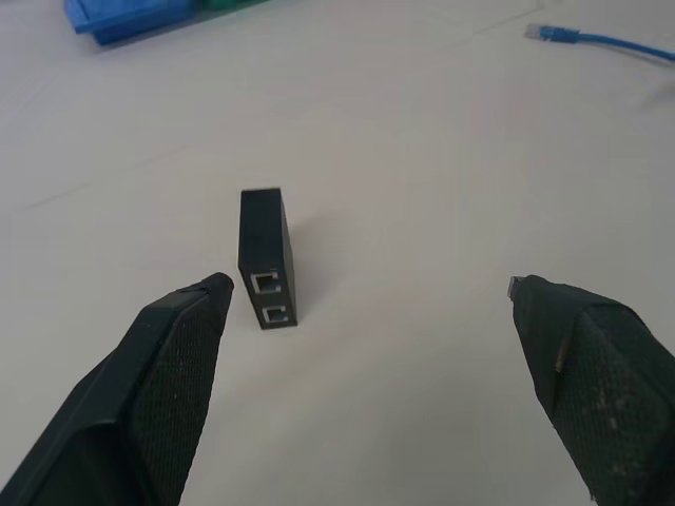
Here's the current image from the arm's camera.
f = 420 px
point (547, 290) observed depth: 8.5 centimetres
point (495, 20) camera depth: 38.3 centimetres
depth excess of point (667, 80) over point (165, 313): 23.4 centimetres
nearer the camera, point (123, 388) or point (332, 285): Point (123, 388)
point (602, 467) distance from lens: 6.7 centimetres
